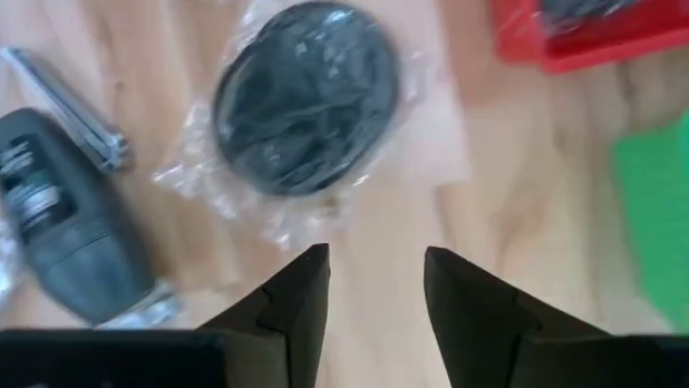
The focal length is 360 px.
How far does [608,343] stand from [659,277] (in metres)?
0.172

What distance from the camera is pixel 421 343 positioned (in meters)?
0.196

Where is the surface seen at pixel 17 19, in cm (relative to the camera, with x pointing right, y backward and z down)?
(-16.8, -18.4, -9.0)

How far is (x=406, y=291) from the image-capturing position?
193mm

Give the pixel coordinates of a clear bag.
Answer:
(309,99)

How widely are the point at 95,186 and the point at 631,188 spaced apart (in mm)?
251

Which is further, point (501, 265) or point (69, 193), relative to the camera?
point (501, 265)

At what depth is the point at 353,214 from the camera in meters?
0.188

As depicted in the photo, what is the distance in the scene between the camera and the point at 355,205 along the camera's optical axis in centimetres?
18.7

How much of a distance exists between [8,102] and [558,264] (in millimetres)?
302

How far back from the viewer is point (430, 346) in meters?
0.195

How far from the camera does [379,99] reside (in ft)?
0.572

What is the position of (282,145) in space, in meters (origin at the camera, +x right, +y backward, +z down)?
(-0.030, -0.177, -0.024)

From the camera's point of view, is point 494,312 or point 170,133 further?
point 170,133

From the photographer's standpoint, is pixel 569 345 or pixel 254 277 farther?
pixel 254 277

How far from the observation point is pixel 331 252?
19.1cm

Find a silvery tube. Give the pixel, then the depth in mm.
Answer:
(62, 105), 184 mm

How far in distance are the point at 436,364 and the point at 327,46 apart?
0.578 feet

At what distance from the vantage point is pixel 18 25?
0.604 ft
